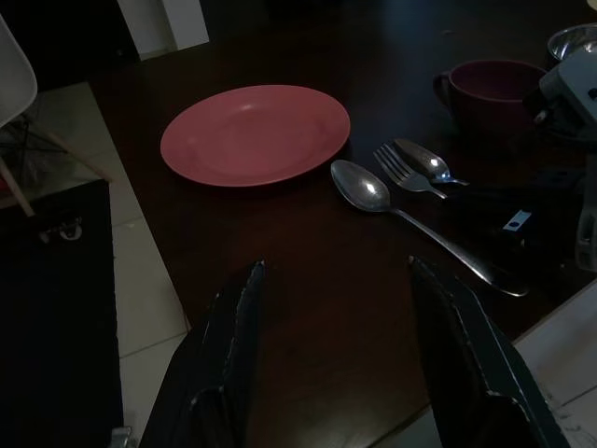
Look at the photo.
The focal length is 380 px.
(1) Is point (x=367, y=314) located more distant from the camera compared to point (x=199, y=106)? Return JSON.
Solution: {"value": false}
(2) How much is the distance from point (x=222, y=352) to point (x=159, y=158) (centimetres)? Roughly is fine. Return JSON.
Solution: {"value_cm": 40}
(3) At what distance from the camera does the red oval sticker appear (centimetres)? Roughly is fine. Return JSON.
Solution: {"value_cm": null}
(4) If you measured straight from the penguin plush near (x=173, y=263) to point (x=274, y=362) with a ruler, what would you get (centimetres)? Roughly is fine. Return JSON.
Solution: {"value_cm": null}
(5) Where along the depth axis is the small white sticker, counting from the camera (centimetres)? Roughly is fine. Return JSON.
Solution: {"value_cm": 27}
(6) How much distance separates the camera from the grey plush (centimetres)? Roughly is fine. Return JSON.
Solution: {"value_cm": null}
